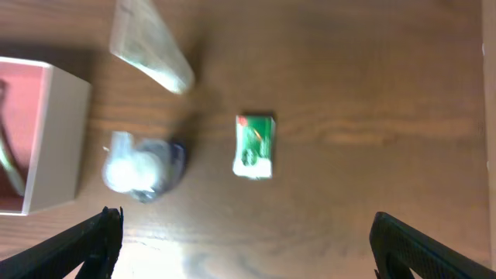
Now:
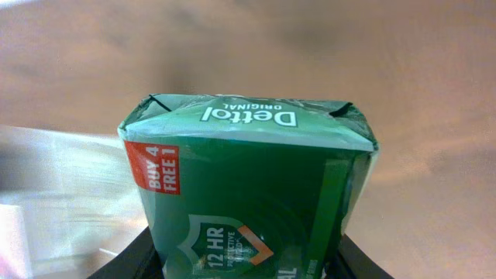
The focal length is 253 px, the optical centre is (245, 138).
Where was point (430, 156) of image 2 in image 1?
[387, 135]
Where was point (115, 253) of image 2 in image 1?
[112, 153]
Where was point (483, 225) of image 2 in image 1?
[417, 200]
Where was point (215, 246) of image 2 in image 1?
moved
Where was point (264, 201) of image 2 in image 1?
moved
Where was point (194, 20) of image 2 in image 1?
out of view
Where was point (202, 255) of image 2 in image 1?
on the gripper
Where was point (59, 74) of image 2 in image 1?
out of view
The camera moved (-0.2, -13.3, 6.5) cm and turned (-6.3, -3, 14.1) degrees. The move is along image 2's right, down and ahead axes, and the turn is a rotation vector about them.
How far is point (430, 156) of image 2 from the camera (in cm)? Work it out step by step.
Same point in image 1: (387, 135)
Lens distortion: small
With the camera's turn undone = (387, 135) rotated by (6.3, 3, -14.1) degrees = (398, 69)
Parallax in y = 69 - 156 = -87 px
Pixels from centre = 69 - 138 = -69 px
Depth = (focal length * move down - pixels from centre * move ahead) / parallax = (253 * (-13.3) - (-69) * 6.5) / (-87) = (-3364.9 - (-448.5)) / (-87) = -2916.4 / (-87) = 33.5 cm
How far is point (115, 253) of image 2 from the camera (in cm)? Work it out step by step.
Same point in image 1: (112, 153)
Lens distortion: small
With the camera's turn undone = (112, 153) rotated by (6.3, 3, -14.1) degrees = (133, 155)
Parallax in y = 155 - 253 = -98 px
Pixels from centre = 155 - 138 = 17 px
Depth = (focal length * move down - pixels from centre * move ahead) / parallax = (253 * (-13.3) - 17 * 6.5) / (-98) = (-3364.9 - 110.5) / (-98) = -3475.4 / (-98) = 35.5 cm
